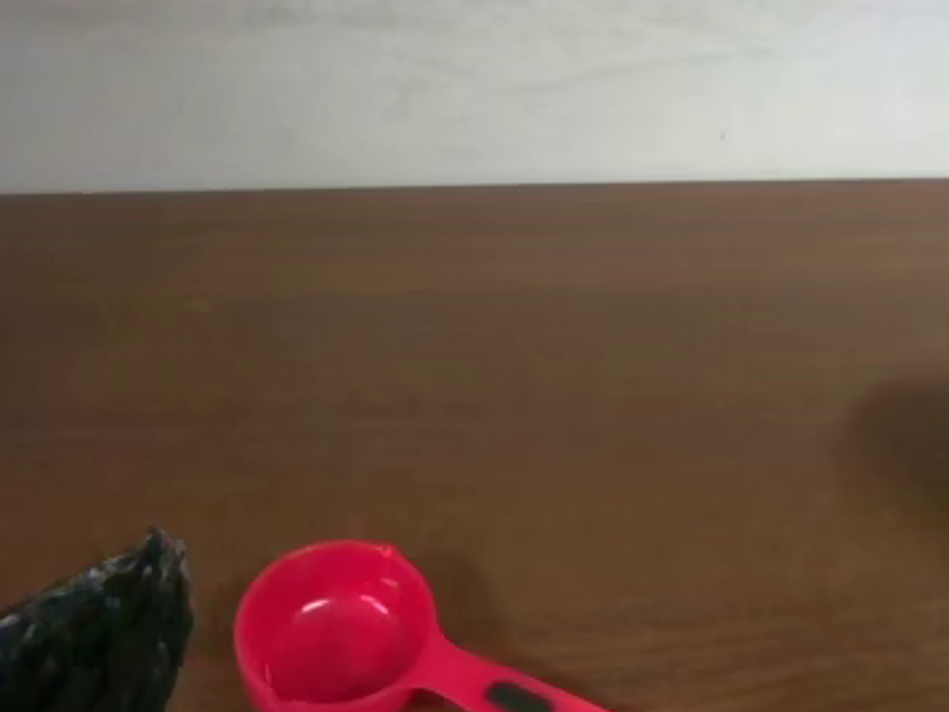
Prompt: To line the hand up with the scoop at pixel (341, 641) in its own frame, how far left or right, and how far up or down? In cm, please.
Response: To center the scoop at pixel (341, 641) on the tool axis, the gripper moves 8.4 cm left and 14.9 cm down.

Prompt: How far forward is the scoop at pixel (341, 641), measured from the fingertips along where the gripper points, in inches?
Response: The remaining forward travel before the fingers are even with the scoop at pixel (341, 641) is 5.1 in.

